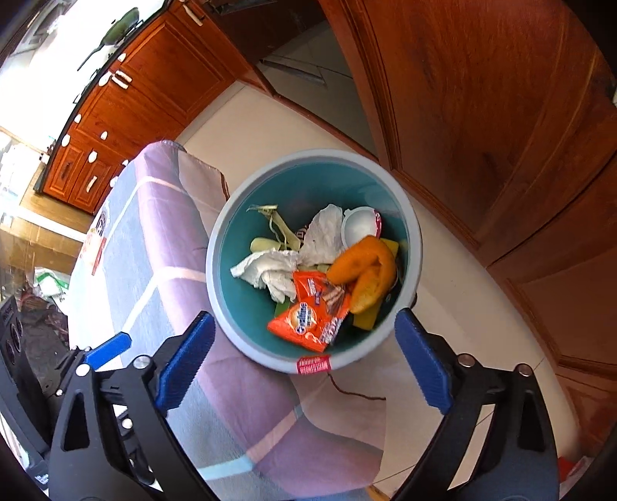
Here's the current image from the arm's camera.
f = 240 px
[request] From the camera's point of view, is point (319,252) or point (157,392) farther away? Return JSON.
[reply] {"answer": "point (319,252)"}
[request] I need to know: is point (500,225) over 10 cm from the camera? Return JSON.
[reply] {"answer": true}
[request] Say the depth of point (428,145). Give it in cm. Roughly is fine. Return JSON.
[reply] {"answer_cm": 32}
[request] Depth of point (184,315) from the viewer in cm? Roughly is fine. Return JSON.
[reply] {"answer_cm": 21}
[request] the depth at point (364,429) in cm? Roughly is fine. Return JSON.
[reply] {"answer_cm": 25}
